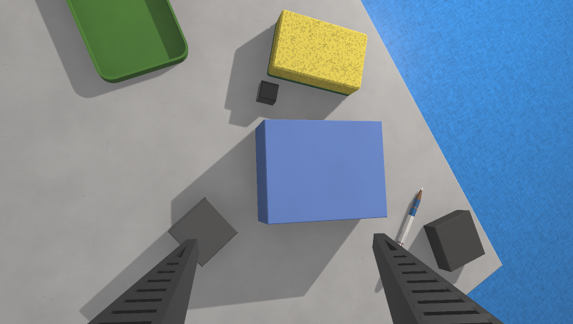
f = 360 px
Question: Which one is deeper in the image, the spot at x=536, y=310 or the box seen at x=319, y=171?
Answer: spot at x=536, y=310

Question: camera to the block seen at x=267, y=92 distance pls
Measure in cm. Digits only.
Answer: 42.6

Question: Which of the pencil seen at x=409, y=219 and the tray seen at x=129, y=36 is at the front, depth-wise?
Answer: tray

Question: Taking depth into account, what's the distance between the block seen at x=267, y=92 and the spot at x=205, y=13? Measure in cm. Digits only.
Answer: 12.4

